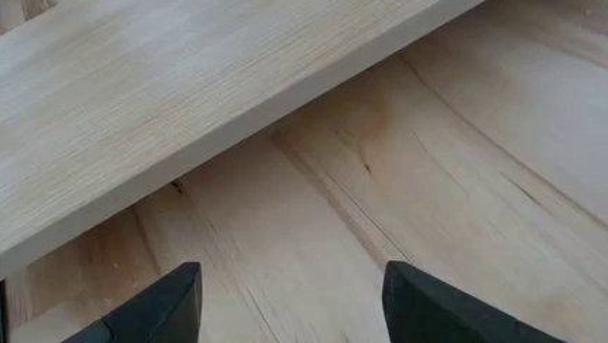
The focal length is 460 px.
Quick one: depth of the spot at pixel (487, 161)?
about 20.2 cm
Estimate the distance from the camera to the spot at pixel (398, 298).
about 9.7 cm
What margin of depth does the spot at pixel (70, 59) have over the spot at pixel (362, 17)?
about 4.1 cm
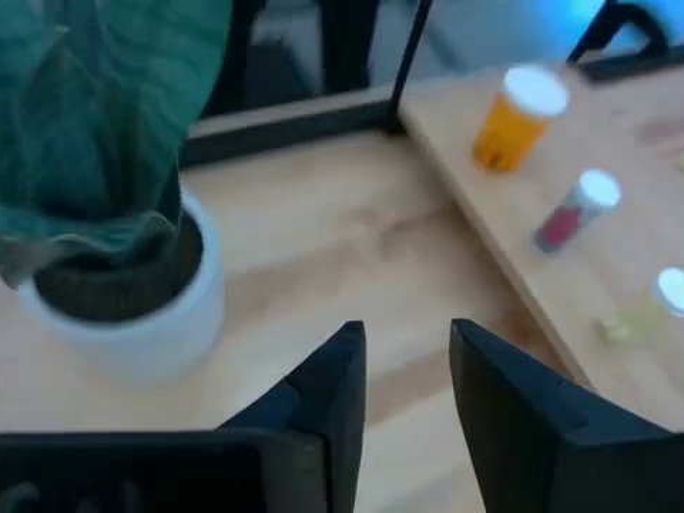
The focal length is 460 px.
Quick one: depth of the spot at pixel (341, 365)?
about 8.0 cm
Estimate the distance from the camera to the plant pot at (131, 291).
about 23.0 cm
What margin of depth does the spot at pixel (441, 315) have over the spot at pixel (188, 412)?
about 5.5 cm
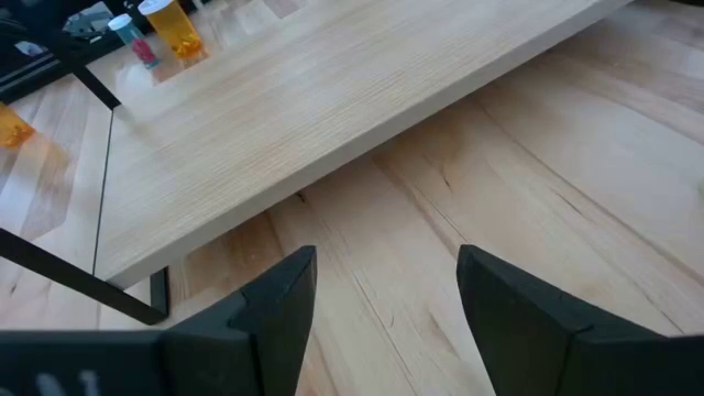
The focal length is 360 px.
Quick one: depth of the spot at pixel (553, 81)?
about 23.6 cm
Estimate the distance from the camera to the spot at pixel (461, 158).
about 21.9 cm
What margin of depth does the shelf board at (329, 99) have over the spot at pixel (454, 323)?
about 6.3 cm
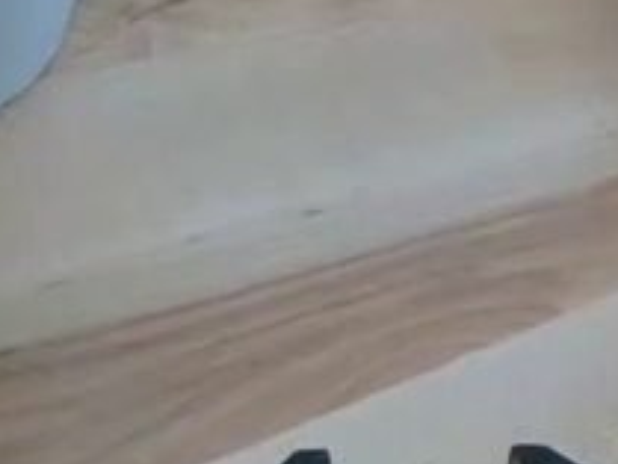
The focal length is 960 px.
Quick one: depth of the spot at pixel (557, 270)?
about 21.3 cm
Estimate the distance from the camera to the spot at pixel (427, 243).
about 20.6 cm
